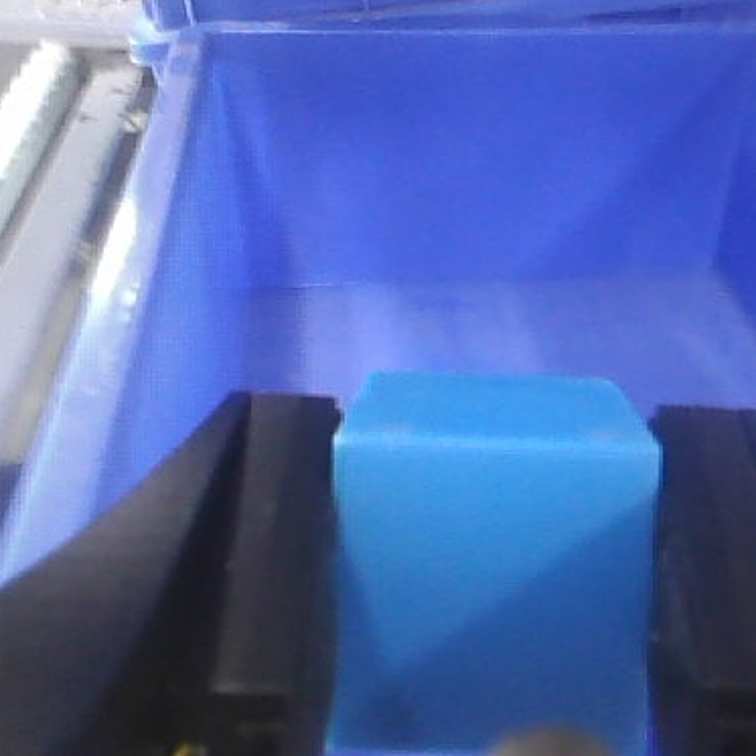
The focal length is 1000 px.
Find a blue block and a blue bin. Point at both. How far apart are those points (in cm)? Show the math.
Blue block: pixel (495, 495), depth ≈ 10.3 cm
Blue bin: pixel (671, 205), depth ≈ 63.2 cm
Offset in the image plane ≈ 14.1 cm
Depth offset = 63.2 - 10.3 = 52.9 cm
Distance = √(offset in the image plane² + depth offset²) = √(14.1² + 52.9²) = 54.7 cm
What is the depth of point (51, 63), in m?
0.89
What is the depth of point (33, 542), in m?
0.24
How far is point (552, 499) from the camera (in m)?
0.10
